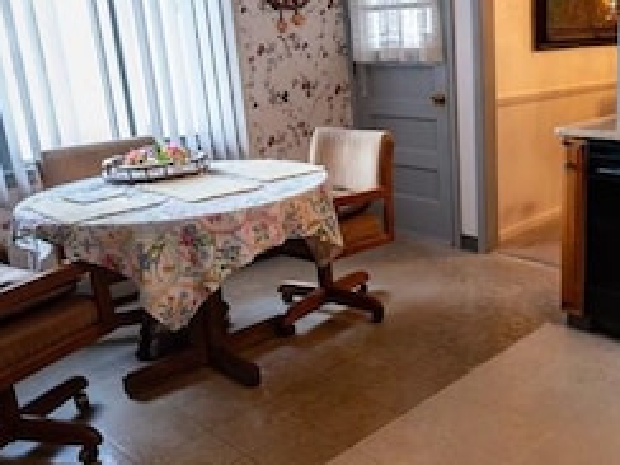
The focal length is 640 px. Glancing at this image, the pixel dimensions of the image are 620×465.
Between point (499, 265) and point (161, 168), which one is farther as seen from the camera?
point (499, 265)

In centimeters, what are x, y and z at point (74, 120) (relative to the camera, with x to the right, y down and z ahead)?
(-106, -55, 350)

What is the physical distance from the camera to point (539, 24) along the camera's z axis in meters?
3.74

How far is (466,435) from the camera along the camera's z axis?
2.07m

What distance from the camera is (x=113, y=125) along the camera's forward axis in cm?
360

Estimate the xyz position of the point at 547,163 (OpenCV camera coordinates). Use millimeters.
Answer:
(1638, -470, 4106)

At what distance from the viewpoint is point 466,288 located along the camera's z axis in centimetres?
329

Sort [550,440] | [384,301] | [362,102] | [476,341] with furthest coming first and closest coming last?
[362,102] > [384,301] > [476,341] > [550,440]

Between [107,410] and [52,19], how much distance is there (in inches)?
73.3

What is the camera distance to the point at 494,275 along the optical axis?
3416 millimetres

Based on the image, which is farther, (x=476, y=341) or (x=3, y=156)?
(x=3, y=156)

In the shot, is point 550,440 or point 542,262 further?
point 542,262

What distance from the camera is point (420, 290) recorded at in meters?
3.35

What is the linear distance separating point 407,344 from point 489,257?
1194mm

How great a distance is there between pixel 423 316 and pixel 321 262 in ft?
1.87

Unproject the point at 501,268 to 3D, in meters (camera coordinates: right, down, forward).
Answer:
(1.12, 0.21, 3.52)

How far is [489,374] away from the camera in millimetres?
2409

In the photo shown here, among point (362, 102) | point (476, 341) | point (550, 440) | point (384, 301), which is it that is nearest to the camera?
point (550, 440)

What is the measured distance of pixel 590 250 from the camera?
2.50 metres

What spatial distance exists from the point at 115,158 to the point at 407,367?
5.00 feet

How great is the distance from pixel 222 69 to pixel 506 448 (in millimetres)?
2720

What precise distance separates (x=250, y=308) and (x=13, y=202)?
116 cm

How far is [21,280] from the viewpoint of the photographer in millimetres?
2377
